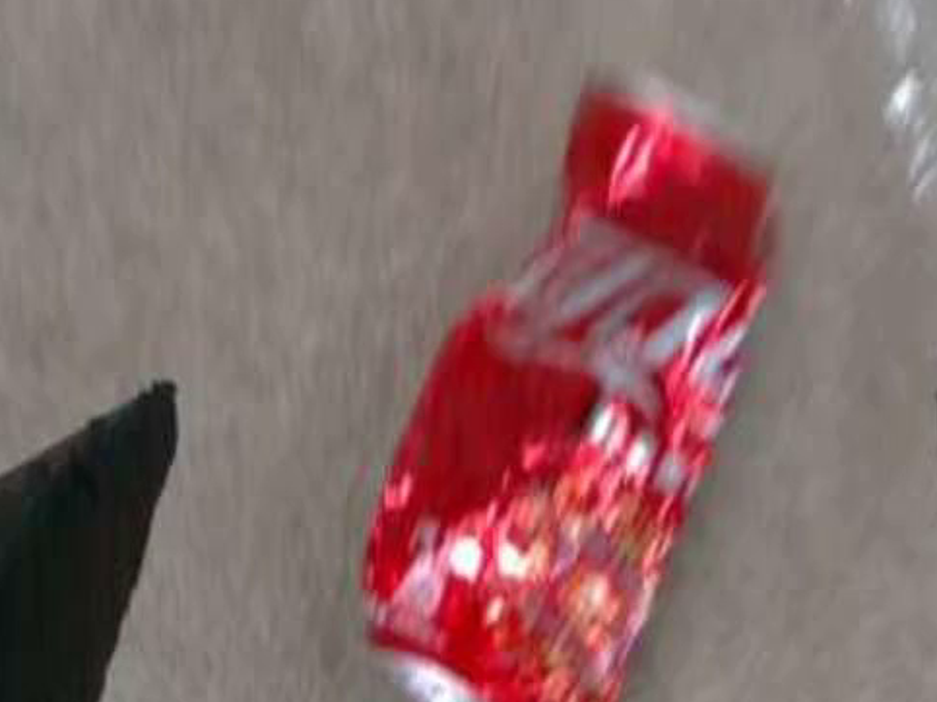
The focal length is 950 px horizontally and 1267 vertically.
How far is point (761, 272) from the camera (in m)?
0.229
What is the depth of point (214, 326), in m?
0.285
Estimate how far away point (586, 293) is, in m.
0.221
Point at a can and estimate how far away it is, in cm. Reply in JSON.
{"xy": [567, 495], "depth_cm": 22.0}
